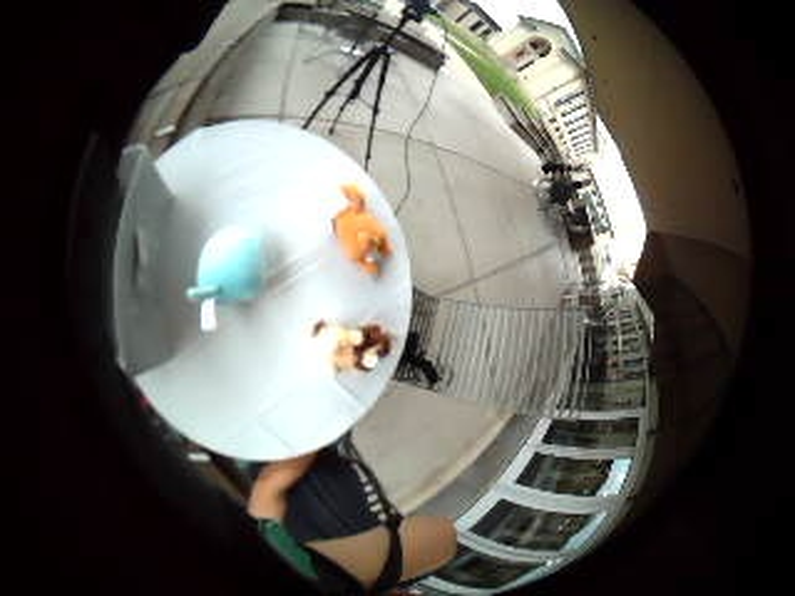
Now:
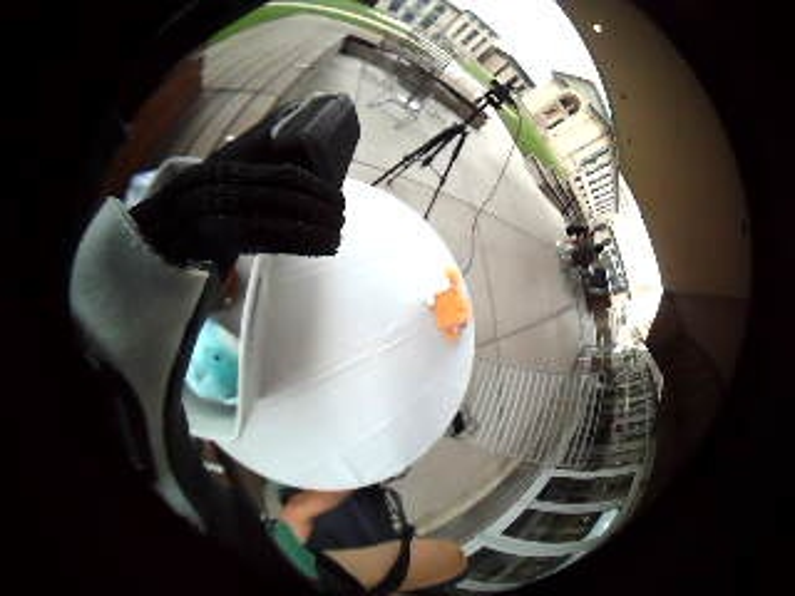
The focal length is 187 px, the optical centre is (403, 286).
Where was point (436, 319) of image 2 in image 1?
[342, 247]
